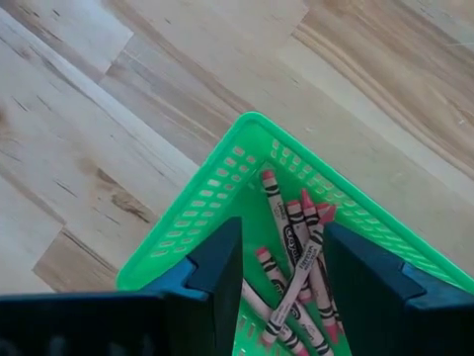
What's the fingertip-to-target distance if the target is the green bin at <236, 188>?
10.3 cm
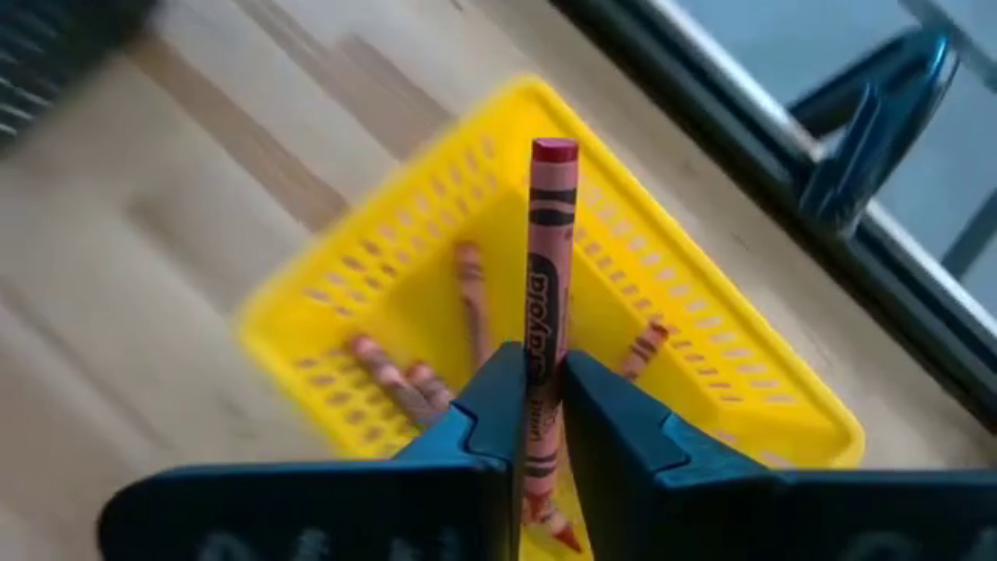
What's the fingertip-to-target distance if the target is the yellow bin at <670, 337>?
9.8 cm
